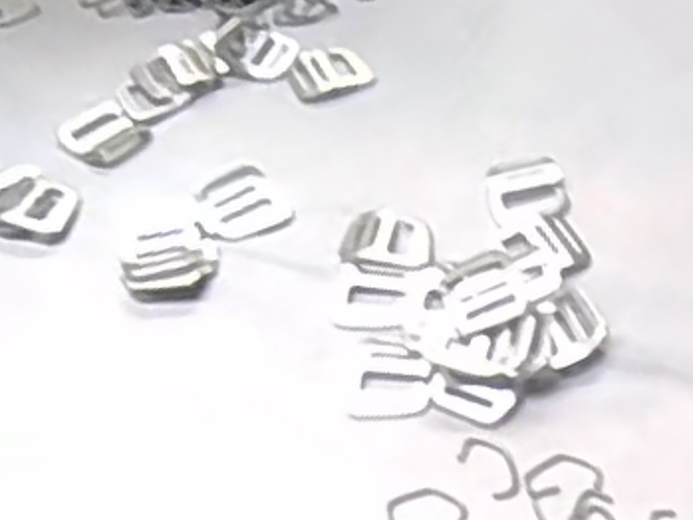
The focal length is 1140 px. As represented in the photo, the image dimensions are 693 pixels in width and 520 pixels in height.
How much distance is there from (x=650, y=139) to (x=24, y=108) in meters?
0.377

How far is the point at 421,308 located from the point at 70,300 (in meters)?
0.183

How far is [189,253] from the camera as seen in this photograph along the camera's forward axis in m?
0.612

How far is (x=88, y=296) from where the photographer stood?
60.6 cm

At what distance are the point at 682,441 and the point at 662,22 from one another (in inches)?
11.91

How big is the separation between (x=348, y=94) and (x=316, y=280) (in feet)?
0.497

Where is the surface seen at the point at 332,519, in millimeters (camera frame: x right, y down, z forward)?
(-5, 112, 503)

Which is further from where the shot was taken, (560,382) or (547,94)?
(547,94)

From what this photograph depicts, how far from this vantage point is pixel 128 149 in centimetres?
68.1

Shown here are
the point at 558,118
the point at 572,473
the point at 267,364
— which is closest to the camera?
the point at 572,473

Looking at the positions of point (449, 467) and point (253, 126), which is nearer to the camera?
point (449, 467)

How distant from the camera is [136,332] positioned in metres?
0.587

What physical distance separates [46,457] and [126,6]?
1.145 ft

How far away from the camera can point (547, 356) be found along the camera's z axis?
1.715 feet

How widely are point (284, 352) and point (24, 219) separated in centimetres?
18.2

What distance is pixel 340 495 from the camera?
508 millimetres

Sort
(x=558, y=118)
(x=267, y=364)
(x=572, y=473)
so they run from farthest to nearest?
(x=558, y=118)
(x=267, y=364)
(x=572, y=473)

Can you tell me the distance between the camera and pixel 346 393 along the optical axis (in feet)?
1.765

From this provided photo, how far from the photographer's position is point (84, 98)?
0.722m

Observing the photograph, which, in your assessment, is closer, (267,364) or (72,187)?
(267,364)

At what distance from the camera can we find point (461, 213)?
600 mm

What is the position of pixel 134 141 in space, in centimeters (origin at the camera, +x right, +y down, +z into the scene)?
(-12.2, -6.9, 68.5)

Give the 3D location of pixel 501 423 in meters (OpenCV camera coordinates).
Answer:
(0.070, 0.074, 0.512)
